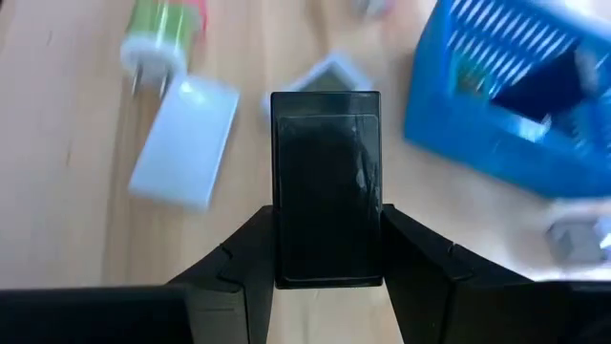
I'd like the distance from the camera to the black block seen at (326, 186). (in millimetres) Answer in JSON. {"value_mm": 94}
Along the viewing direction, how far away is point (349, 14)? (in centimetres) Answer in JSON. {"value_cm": 23.3}
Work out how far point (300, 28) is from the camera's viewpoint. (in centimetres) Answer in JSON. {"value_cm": 21.4}
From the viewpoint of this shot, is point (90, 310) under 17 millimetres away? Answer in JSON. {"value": false}
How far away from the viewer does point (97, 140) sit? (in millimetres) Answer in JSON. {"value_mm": 150}
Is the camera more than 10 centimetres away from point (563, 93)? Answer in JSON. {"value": true}
